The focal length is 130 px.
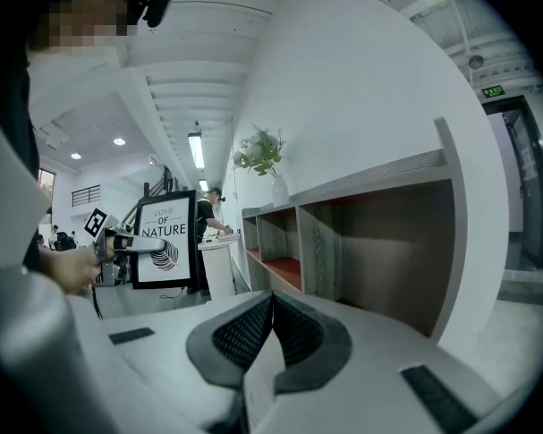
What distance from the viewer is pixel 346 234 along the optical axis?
315mm

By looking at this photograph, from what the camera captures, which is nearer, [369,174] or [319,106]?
[369,174]

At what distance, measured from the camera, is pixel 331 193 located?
0.197 metres

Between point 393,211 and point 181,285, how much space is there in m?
0.426

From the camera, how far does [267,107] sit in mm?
683

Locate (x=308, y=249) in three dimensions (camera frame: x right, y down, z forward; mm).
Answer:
(81, 71, 286)

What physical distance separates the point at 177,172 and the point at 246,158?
3.847 m

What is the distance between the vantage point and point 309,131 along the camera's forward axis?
15.98 inches

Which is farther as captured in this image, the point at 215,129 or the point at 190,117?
the point at 215,129

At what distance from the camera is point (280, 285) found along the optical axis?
72.7 cm

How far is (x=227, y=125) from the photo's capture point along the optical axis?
6.768 ft

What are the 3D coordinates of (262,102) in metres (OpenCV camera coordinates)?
(-0.059, -0.750, 0.736)

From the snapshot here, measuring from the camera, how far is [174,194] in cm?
27.4

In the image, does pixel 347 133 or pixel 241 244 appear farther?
pixel 241 244

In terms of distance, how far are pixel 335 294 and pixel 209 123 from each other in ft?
8.853

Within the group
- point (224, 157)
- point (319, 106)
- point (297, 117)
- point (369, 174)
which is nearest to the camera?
point (369, 174)

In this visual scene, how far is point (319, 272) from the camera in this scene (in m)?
0.296

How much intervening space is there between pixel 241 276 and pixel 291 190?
2059 millimetres

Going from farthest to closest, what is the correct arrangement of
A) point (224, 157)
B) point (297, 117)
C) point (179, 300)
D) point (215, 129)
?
point (224, 157) → point (215, 129) → point (179, 300) → point (297, 117)

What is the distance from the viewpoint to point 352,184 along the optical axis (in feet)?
0.909

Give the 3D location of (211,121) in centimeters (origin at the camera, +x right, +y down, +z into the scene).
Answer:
(-99.5, -160.2, 188.7)

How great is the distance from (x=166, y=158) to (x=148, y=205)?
3.265 meters

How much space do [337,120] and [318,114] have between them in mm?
87
